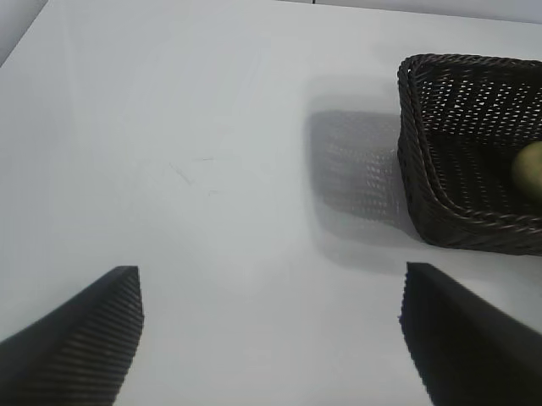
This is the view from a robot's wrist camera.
Guess how far the spot at (117, 233) is from the lens.
A) 74.8 inches
B) 34.1 inches
C) 15.6 inches
D) 7.1 inches
C
Please tell me the depth of the spot at (150, 40) as seen from the camera.
A) 11.7 inches
B) 43.9 inches
C) 22.6 inches
C
How much farther off is the spot at (254, 21) than the spot at (502, 134)?
A) 5.4 inches
B) 2.6 inches
C) 11.1 inches
D) 1.3 inches
A
